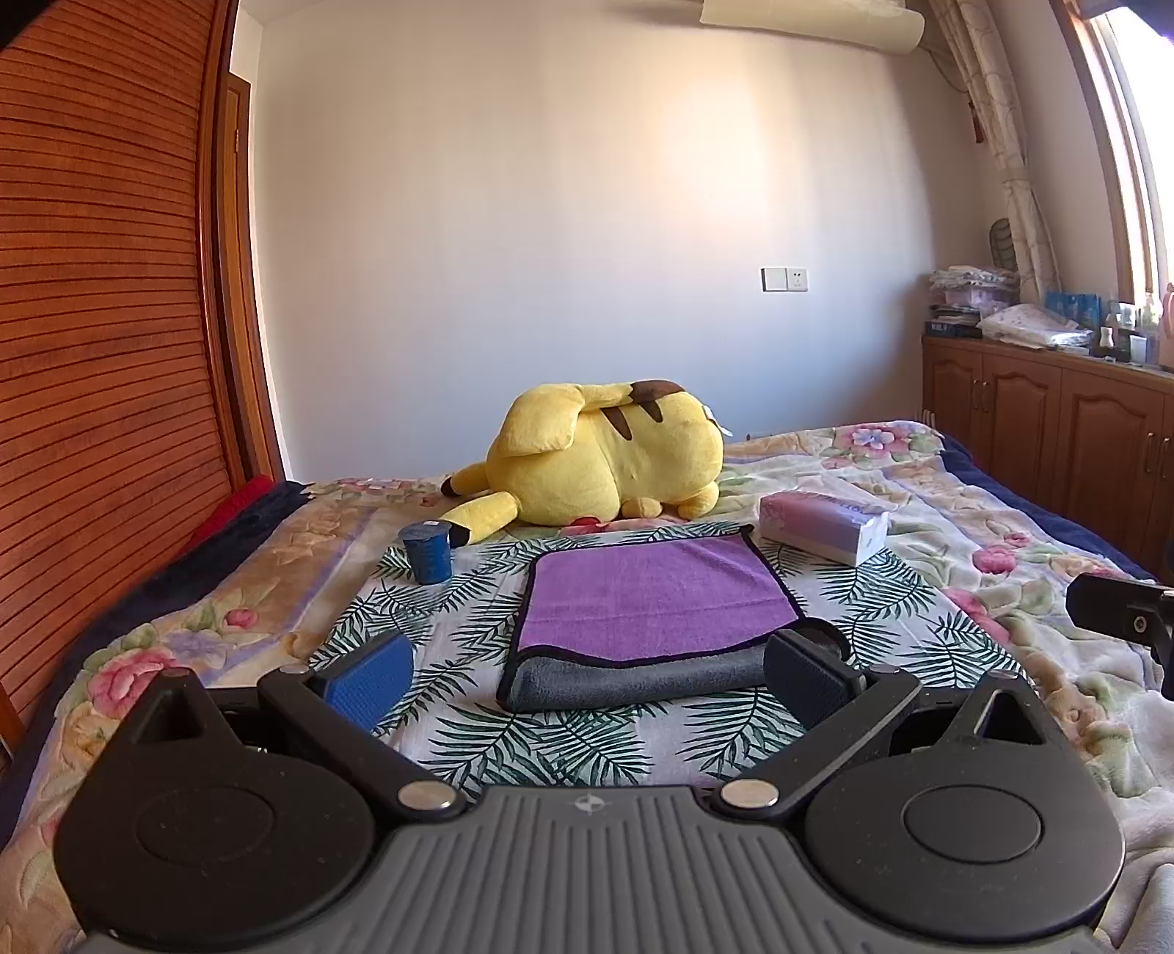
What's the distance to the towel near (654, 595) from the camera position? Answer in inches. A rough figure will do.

23 inches

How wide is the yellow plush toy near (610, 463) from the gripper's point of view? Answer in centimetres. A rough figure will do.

22 centimetres

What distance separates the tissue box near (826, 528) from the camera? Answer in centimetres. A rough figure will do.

63 centimetres

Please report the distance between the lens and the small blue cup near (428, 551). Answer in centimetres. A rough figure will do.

65 centimetres

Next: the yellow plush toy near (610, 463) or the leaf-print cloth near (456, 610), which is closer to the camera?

the leaf-print cloth

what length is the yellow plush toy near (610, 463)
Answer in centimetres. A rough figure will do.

39 centimetres

